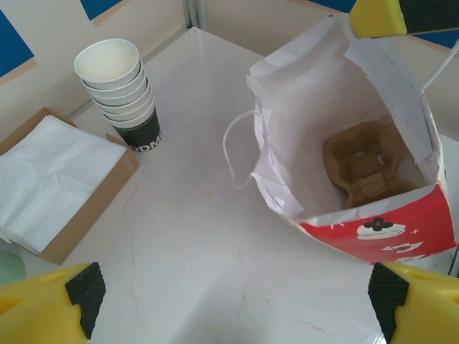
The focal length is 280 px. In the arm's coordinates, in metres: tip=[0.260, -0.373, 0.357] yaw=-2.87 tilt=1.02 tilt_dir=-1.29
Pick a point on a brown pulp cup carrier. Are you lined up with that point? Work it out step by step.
Brown pulp cup carrier: pixel (351, 160)
Where the gripper would land if lowered straight down: (240, 333)
Gap right in the image ≈ 0.176 m
Gap up in the image ≈ 0.221 m
Image right, in the arm's axes = (cos(yaw), sin(yaw)) = (cos(-2.87), sin(-2.87)) = (-0.963, -0.268)
Image up, in the arm's axes = (-sin(yaw), cos(yaw)) = (0.268, -0.963)
Move = gap right × image right + gap up × image up = 0.176 × (-0.963, -0.268) + 0.221 × (0.268, -0.963) = (-0.110, -0.260) m
Goal = tip + move = (0.260, -0.373) + (-0.110, -0.260) = (0.150, -0.633) m
Length of the move = √((-0.110)² + (-0.260)²) = 0.282 m
Lined up (within 0.02 m)? 0.282 ≥ 0.02, so no
